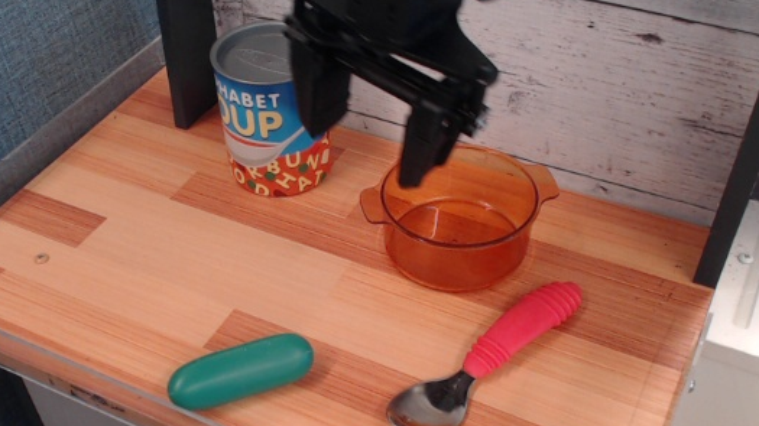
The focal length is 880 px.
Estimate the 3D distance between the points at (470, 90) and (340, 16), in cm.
6.1
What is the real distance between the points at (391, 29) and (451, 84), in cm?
3.2
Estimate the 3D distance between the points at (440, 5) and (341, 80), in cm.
6.7
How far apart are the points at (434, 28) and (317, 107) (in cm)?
6.8
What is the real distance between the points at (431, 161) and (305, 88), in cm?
6.7
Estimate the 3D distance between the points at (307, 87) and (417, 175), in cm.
6.3
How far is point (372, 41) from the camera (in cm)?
34.6
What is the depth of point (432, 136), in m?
0.354
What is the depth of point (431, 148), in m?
0.359
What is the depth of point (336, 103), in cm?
40.8
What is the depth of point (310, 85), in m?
0.384
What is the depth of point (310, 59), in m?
0.374
